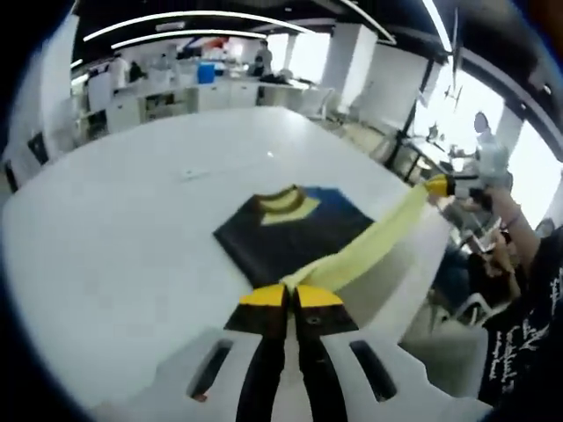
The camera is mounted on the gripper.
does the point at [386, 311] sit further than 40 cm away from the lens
No.
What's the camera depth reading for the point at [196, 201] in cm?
38.1 cm.
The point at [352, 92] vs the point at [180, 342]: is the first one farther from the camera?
Yes.
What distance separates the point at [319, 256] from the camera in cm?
33.6 cm.
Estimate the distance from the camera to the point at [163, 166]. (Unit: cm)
45.1 cm.
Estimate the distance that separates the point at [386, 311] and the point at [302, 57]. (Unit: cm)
603.4 cm.
